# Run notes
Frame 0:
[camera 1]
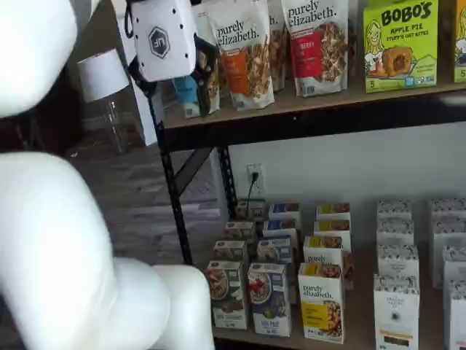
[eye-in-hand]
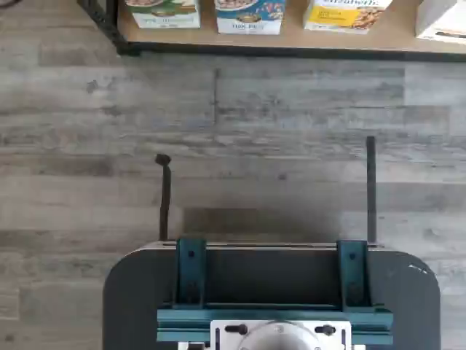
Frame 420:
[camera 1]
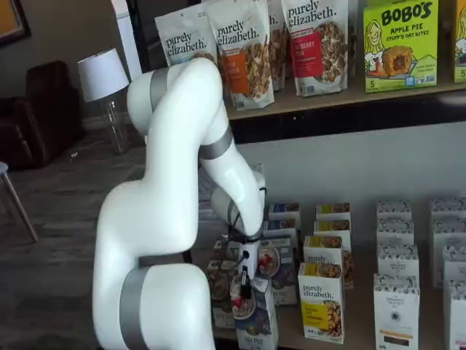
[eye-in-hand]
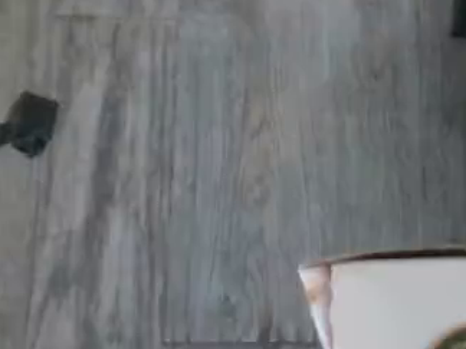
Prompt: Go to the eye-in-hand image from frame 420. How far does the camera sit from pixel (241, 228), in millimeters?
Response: 461 mm, roughly.

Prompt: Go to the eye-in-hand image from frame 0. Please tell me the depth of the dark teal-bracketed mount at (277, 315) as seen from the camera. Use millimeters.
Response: Somewhere near 573 mm.

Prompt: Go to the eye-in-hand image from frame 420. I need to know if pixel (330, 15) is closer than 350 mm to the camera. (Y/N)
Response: N

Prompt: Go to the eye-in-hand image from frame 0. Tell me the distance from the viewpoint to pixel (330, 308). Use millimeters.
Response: Roughly 594 mm.

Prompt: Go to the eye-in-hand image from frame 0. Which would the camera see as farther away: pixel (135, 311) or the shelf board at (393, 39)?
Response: The shelf board at (393, 39) is further.

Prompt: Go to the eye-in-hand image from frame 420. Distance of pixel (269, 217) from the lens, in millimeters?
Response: Depth: 461 mm.

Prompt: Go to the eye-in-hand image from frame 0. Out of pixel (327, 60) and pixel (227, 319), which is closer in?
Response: Pixel (227, 319) is closest.

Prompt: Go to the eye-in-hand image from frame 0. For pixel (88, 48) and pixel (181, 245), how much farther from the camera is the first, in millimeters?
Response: 351 mm more distance.

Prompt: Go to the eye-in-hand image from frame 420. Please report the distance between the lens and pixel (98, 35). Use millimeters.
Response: It's about 493 mm away.

